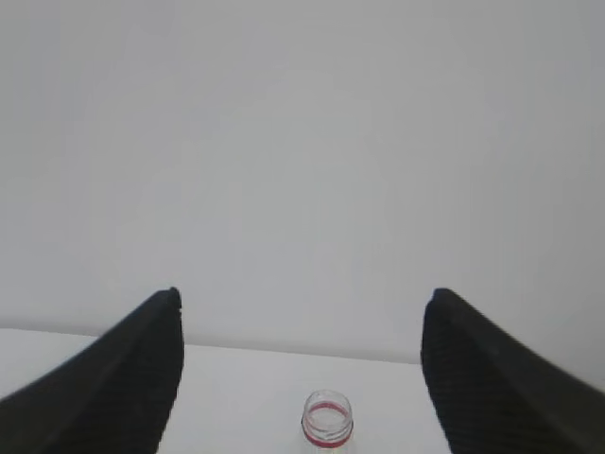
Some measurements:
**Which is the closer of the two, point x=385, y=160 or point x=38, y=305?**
Between point x=385, y=160 and point x=38, y=305, the one closer to the camera is point x=385, y=160.

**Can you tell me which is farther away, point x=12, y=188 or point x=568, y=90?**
Of point x=12, y=188 and point x=568, y=90, the one farther from the camera is point x=12, y=188.

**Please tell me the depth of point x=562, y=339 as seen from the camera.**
From the lens, point x=562, y=339 is about 59.5 centimeters away.

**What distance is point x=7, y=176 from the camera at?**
The photo places point x=7, y=176 at a depth of 56.9 centimeters.

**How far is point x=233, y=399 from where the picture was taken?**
Looking through the camera, point x=233, y=399 is about 55.6 centimeters away.

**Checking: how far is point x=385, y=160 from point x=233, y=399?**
A string stretched from point x=385, y=160 to point x=233, y=399 would measure 33.3 centimeters.

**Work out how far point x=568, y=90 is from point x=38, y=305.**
Point x=568, y=90 and point x=38, y=305 sit about 70.7 centimeters from each other.

